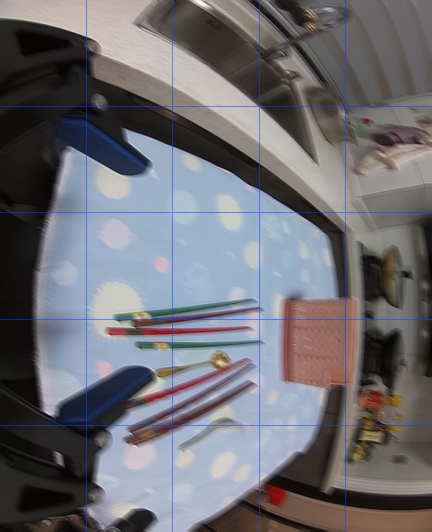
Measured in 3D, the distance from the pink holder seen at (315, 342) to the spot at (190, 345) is 10.1 in.
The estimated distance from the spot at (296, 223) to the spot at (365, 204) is 24.0 in.
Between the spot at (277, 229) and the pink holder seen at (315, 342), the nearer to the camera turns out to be the pink holder seen at (315, 342).
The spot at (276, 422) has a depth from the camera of 16.6 in.
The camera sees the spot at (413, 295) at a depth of 39.9 in.
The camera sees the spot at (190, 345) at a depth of 11.5 in.
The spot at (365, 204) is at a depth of 34.4 in.
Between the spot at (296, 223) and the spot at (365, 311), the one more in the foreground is the spot at (296, 223).
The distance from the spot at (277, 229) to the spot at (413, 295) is 47.6 in.
